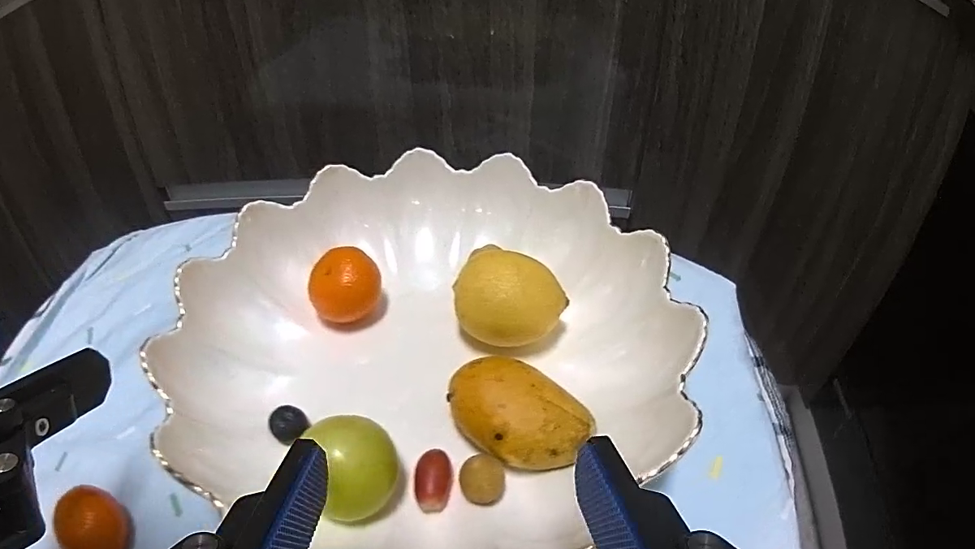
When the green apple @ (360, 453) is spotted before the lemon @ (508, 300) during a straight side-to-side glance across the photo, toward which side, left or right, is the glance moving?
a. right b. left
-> a
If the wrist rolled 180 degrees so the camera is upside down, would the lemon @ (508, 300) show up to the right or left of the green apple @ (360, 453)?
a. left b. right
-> a
